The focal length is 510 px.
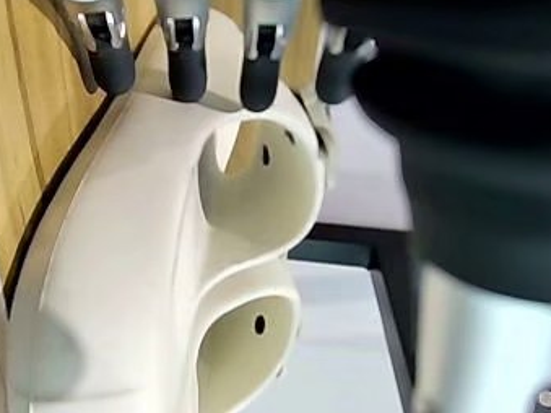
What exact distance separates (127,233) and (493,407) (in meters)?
0.09

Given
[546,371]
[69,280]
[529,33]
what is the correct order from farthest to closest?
[69,280], [546,371], [529,33]

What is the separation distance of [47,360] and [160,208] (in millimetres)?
45

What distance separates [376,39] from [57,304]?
99mm

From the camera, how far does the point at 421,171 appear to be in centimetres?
6.3

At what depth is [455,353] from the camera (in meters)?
0.08

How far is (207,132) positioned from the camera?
0.505 ft

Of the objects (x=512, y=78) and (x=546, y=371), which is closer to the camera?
(x=512, y=78)

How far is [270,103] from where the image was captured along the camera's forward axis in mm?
160

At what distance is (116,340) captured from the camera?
0.12 meters

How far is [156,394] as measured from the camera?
129 mm

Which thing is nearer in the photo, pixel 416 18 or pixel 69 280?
pixel 416 18

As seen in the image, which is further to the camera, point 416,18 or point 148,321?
point 148,321

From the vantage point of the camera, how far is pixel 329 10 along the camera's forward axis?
0.217 feet

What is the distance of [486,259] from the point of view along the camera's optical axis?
0.211ft

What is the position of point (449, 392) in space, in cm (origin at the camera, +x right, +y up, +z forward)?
(3.0, -3.2, 9.1)

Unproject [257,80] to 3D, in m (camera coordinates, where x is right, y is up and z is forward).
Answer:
(-0.005, 0.037, 0.147)

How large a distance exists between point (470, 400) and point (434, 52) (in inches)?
2.45

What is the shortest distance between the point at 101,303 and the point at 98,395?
0.02 m

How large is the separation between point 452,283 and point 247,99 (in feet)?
0.32

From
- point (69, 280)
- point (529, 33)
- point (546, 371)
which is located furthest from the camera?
point (69, 280)

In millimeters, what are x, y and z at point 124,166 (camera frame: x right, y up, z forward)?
(-42, 11, 139)

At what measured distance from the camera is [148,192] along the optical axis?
0.449ft
